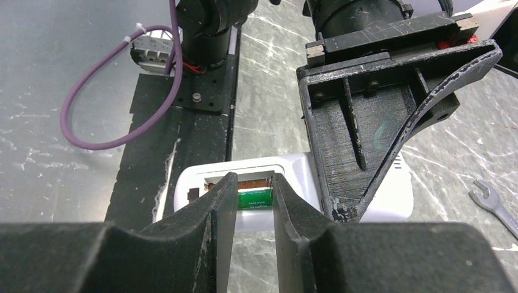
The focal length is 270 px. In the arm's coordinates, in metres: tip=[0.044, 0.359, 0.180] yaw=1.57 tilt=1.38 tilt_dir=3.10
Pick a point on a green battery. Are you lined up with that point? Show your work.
Green battery: at (256, 196)
Spot straight below the gripper: (250, 184)
Gap right in the image ≈ 0.003 m
Gap up in the image ≈ -0.008 m
Image right, in the arm's axes = (cos(yaw), sin(yaw)) = (cos(1.57), sin(1.57)) = (0.001, 1.000)
Image up, in the arm's axes = (-sin(yaw), cos(yaw)) = (-1.000, 0.001)
Move = gap right × image right + gap up × image up = 0.003 × (0.001, 1.000) + (-0.008) × (-1.000, 0.001) = (0.008, 0.003) m
New position = tip + move = (0.044, 0.359) + (0.008, 0.003) = (0.052, 0.362) m
Length of the move = √(0.008² + 0.003²) = 0.009 m
Lined up (within 0.02 m)? 0.009 < 0.02, so yes
